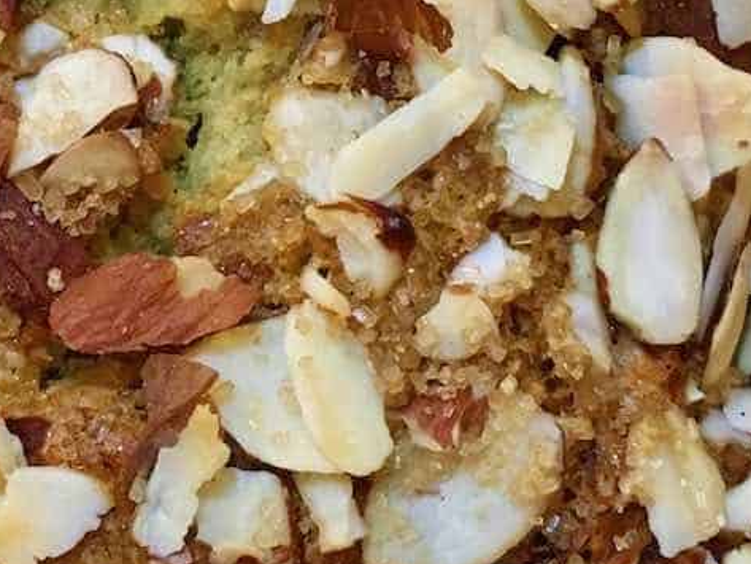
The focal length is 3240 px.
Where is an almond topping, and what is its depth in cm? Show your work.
Location: (148, 304)
Edge pixels: (50, 316), (254, 293)
Size in pixels = √((254 − 50)² + (316 − 293)²) = 205 px
Physical size ≈ 1.5 cm
Depth = focal length × physical size / size in pixels = 3240 × 1.5 / 205 = 23.7 cm
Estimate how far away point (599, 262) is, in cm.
25.2
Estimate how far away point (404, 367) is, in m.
0.24
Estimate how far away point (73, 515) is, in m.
0.24
